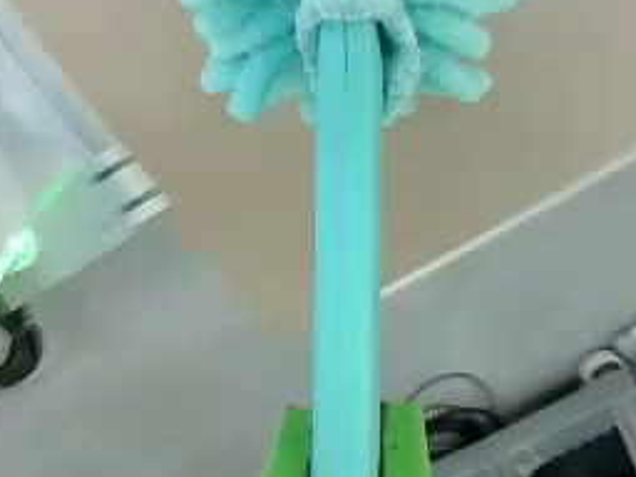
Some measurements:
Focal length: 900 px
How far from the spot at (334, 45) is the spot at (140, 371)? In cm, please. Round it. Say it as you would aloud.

One hundred fifty-one centimetres

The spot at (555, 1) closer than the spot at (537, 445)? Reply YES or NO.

YES

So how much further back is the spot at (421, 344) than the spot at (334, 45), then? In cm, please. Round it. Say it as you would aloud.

One hundred fifty centimetres

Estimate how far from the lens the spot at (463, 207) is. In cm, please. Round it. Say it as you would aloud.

Forty-seven centimetres

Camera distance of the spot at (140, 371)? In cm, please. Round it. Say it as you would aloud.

One hundred fifty-eight centimetres

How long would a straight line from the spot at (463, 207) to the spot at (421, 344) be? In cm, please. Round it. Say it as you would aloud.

One hundred nineteen centimetres

